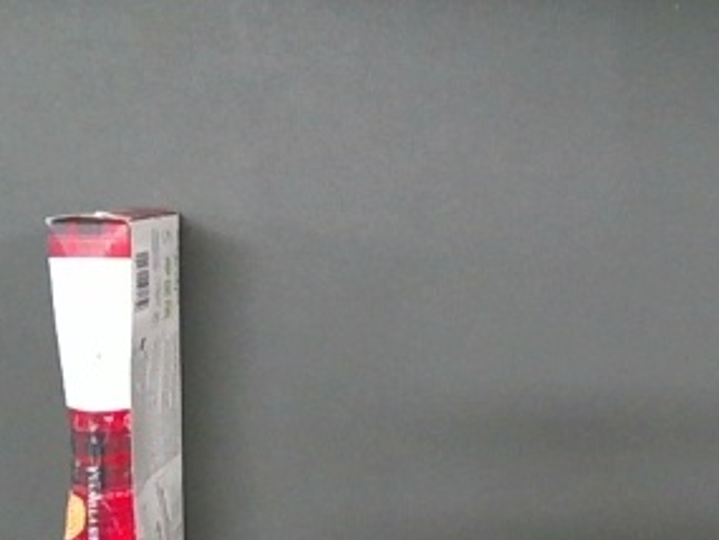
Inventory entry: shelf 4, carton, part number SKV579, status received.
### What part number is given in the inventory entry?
The part number is SKV579.

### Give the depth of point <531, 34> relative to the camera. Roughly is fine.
I'd estimate 20 in.

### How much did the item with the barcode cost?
I can't tell its price from the photo.

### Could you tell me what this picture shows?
A narrow cardboard box in red, white and grey, with a barcode on its side, sits at the lower left against a plain dark grey surface.

